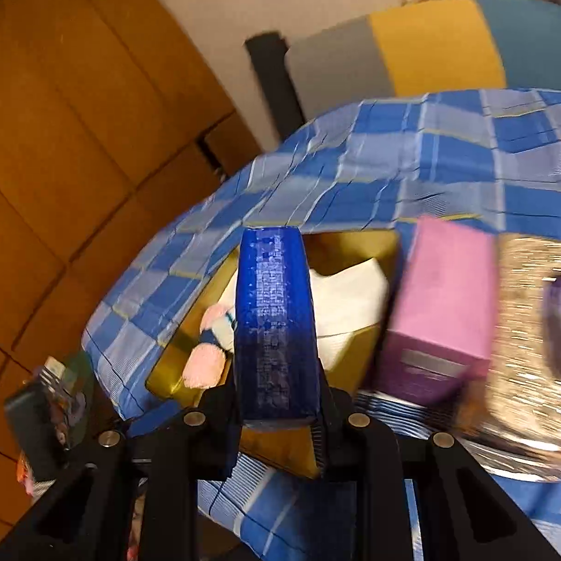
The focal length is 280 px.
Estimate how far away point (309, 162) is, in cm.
64.2
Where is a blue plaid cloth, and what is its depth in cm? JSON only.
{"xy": [347, 170], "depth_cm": 56.4}
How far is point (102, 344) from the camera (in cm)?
61.7
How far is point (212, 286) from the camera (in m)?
0.443
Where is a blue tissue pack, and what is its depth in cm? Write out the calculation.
Pixel: (275, 349)
Edges: (234, 332), (314, 322)
Apparent span = sqrt((314 - 234)^2 + (332 - 322)^2) = 81 px
Actual span ≈ 2.7 cm
Distance = focal length * actual span / apparent span = 280 * 2.7 / 81 = 9.3 cm
